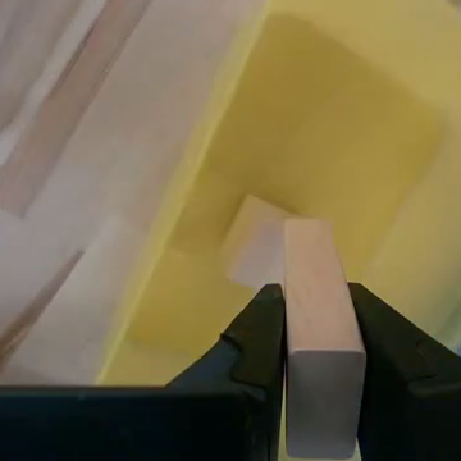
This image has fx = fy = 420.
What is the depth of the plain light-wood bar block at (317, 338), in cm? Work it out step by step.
Physical span ≈ 1.4 cm
Opposite edges: (287, 339), (361, 337)
Span in pixels = sqrt((361 - 287)^2 + (339 - 337)^2) = 74 px
Distance = focal length * physical span / span in pixels = 420 * 1.4 / 74 = 7.9 cm
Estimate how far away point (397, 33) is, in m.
0.181
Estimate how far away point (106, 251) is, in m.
0.187
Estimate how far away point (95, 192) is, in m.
0.176
